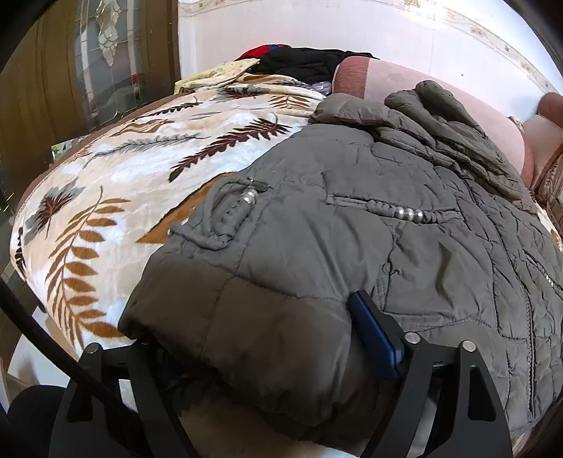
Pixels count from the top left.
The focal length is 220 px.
Need depth of the point at x=141, y=141 from the camera. I need it in cm. Answer in JSON.
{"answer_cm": 30.6}

At which pixel can you see the leaf-print blanket, and how far away, in cm? Answer in JSON.
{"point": [105, 197], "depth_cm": 18.5}

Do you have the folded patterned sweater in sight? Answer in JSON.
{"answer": false}

Give me the depth of the point at x=293, y=319. I need it in cm. Answer in JSON.
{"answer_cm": 8.4}

